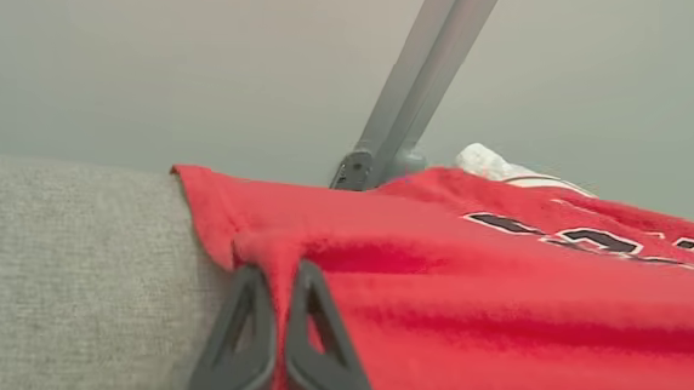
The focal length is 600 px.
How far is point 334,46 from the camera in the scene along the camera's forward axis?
52.4 centimetres

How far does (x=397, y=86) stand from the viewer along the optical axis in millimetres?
571

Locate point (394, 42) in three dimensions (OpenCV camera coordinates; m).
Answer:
(0.040, -0.132, 0.543)

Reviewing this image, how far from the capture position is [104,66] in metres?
0.466

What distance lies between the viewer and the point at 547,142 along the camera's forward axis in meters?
0.681

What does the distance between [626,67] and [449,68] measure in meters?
0.193

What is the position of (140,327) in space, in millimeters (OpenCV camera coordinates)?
(-58, 38, 160)

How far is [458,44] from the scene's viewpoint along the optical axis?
0.570 metres

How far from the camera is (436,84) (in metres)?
0.589

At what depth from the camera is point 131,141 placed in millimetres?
513

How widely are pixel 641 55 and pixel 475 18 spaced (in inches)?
7.66

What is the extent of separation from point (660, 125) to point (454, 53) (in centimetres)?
28.2

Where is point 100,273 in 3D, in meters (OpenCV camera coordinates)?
(-0.076, 0.024, 0.173)

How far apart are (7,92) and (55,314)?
37.3 centimetres

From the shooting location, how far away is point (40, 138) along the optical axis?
48.2 cm

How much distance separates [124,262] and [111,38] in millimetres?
332

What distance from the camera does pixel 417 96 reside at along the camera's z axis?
58.8 cm

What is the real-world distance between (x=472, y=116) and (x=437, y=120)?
36mm
